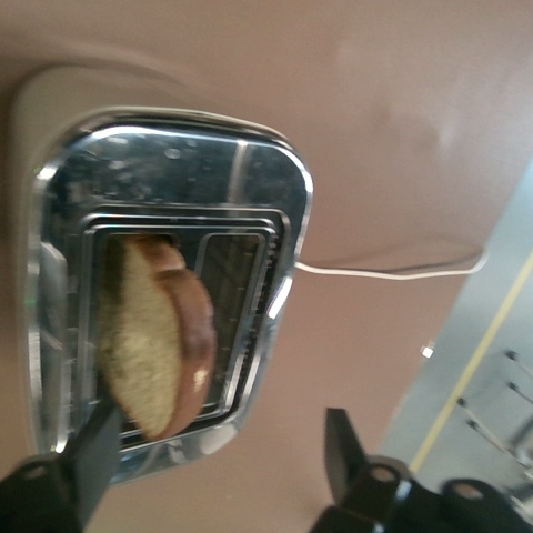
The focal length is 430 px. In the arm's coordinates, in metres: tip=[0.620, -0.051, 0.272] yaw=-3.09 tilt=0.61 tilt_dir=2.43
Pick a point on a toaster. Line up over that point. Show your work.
Toaster: pixel (163, 169)
Spot straight below the gripper: (188, 358)
Error right in the image: about 0.012 m, after correcting for the viewing angle (in raw pixels, the point is left of the landing spot)
Error up in the image: about 0.074 m
Image right, in the arm's axes = (cos(yaw), sin(yaw)) = (cos(-3.09), sin(-3.09)) = (-0.999, -0.052)
Image up, in the arm's axes = (-sin(yaw), cos(yaw)) = (0.052, -0.999)
Move = error right * image right + error up * image up = 0.012 * (-0.999, -0.052) + 0.074 * (0.052, -0.999) = (-0.008, -0.075) m
Target = tip + move = (0.620, -0.051) + (-0.008, -0.075) = (0.612, -0.126) m
Distance to move = sqrt((-0.008)^2 + (-0.075)^2) = 0.075 m
Lined up before the move (within 0.02 m)? 0.075 >= 0.02, so no
